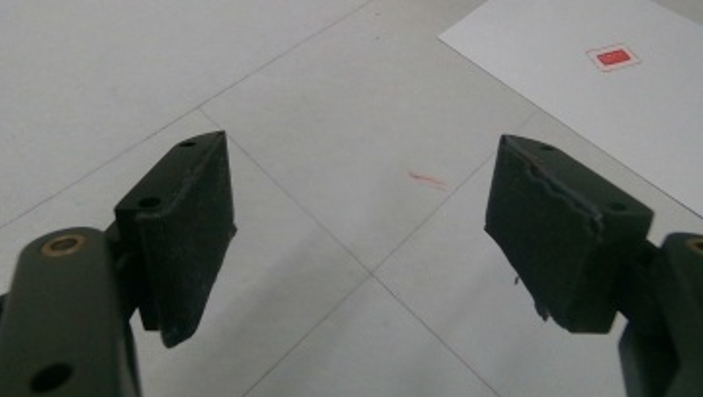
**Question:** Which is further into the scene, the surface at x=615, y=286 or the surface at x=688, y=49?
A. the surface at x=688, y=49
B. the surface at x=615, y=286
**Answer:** A

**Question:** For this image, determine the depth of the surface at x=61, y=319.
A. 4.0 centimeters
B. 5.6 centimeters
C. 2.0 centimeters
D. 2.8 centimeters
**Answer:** B

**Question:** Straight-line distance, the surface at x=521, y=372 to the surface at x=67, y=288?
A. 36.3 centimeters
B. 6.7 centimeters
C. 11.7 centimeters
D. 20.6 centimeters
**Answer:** C

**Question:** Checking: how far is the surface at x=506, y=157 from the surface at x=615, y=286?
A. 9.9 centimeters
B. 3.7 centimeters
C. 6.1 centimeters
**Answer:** B

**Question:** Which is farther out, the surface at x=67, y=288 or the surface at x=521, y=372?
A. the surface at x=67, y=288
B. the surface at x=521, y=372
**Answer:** B

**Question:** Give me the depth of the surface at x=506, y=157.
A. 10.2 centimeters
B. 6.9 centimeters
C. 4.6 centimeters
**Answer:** A

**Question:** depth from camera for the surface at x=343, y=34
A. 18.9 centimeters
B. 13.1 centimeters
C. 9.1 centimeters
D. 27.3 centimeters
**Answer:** A

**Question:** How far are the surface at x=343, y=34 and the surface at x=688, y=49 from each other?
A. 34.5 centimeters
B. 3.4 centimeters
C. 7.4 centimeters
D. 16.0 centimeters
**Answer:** D

